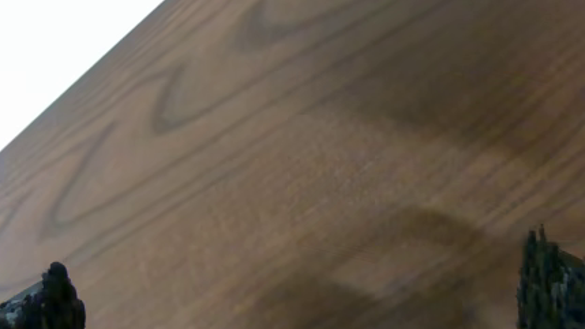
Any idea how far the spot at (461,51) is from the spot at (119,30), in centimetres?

26.2

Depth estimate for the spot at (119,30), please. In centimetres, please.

34.7

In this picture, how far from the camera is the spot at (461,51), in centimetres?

22.3

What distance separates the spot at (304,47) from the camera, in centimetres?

27.0

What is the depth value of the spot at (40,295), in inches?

3.3

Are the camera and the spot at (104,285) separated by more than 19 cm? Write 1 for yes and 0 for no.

1

